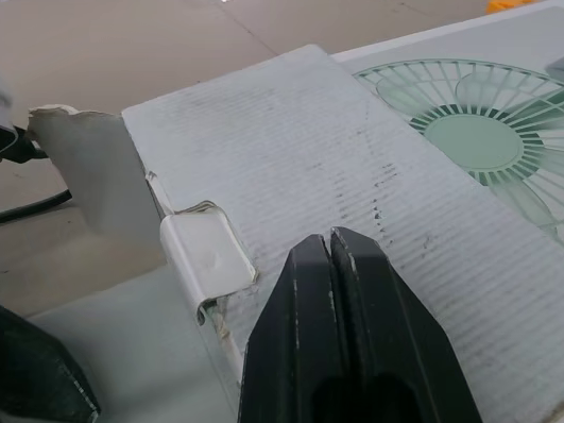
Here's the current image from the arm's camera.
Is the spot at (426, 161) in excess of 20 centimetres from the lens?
No.

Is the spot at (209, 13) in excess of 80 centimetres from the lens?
No.

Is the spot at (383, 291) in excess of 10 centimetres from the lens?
No.

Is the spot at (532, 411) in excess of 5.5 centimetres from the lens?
Yes.

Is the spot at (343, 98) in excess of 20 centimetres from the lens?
No.

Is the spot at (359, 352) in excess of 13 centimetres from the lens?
No.

